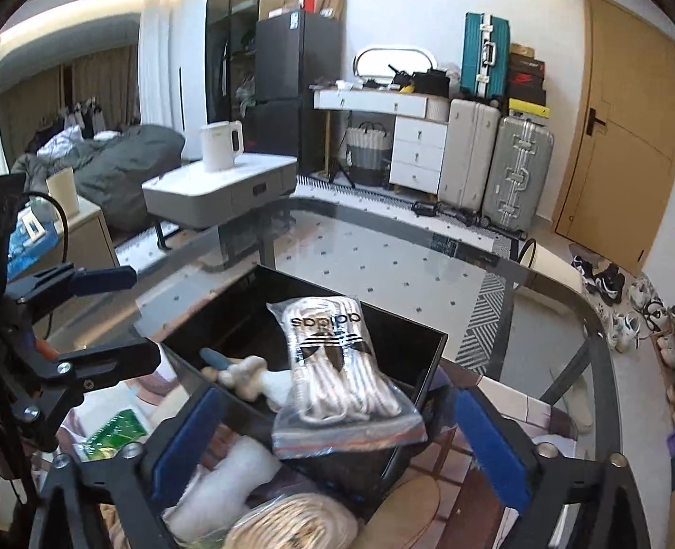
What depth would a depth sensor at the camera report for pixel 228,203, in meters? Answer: 1.07 m
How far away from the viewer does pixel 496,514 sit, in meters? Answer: 0.14 m
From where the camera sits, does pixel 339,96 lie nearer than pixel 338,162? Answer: yes
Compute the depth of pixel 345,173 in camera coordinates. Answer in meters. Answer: 2.27 m
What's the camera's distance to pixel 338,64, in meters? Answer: 1.99 m
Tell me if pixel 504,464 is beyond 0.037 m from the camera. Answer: yes
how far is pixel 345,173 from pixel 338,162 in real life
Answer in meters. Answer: 0.16 m
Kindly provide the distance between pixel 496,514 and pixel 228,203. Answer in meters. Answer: 1.17 m
